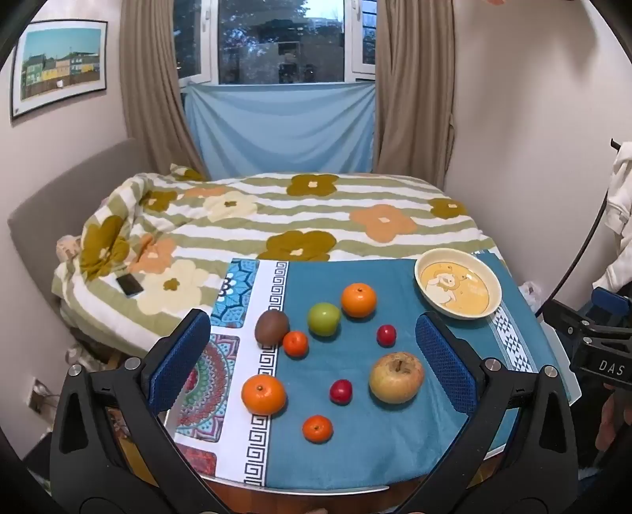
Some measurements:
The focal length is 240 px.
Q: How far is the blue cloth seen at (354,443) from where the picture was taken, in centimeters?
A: 22.3
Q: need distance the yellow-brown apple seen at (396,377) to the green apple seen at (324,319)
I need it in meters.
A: 0.139
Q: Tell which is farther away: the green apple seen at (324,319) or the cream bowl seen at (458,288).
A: cream bowl
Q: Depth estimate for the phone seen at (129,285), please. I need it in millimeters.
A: 669
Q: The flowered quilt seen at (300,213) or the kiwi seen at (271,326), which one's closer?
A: kiwi
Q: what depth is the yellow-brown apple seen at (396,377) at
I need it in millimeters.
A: 247
